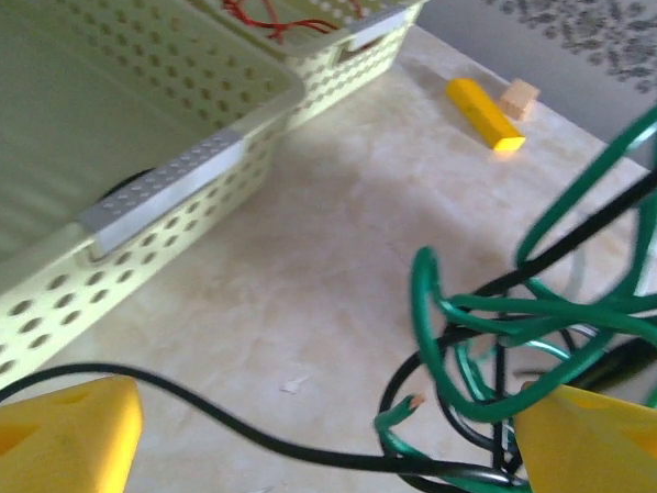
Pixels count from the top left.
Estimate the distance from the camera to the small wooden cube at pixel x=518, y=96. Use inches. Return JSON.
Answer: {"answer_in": 17.7}
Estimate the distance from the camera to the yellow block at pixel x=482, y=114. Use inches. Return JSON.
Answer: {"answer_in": 16.0}
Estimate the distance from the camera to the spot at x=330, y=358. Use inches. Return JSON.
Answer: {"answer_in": 9.2}
